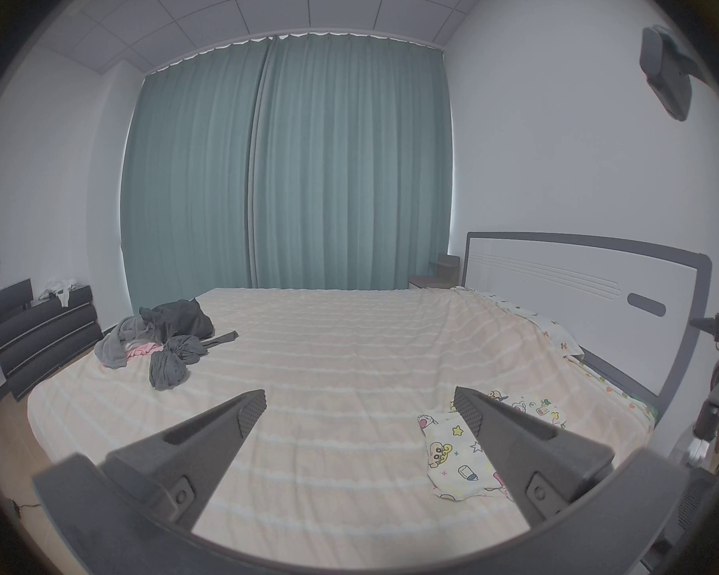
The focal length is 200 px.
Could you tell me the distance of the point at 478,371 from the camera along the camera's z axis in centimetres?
52.1

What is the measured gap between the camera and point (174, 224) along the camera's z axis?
1.42 m

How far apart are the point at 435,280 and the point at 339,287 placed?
0.84 meters

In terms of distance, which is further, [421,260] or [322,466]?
[421,260]

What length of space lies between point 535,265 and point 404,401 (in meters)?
0.93

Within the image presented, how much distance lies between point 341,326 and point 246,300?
0.70 m

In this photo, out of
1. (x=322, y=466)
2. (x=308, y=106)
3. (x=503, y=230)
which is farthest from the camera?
(x=308, y=106)

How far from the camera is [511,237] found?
0.98m

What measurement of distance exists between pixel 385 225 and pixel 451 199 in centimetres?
68.1

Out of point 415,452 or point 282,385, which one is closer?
point 415,452

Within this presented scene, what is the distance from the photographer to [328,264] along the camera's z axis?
172.3cm

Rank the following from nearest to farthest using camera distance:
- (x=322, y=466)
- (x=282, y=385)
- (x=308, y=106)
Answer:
1. (x=322, y=466)
2. (x=282, y=385)
3. (x=308, y=106)

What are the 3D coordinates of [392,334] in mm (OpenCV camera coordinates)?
(129, 185, 780)

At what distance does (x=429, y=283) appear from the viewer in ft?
5.46

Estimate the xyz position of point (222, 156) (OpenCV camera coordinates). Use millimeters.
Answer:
(-1151, -1118, 1349)

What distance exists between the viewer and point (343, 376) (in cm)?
52.9

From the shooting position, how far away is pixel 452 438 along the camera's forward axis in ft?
0.96

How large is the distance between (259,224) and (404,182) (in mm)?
1277

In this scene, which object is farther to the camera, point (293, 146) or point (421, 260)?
point (421, 260)

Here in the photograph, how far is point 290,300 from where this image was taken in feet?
3.87

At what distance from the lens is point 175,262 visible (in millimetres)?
1500

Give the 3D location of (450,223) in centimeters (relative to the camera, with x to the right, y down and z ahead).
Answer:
(83.3, -58.7, 174.3)

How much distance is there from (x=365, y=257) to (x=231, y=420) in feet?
5.58
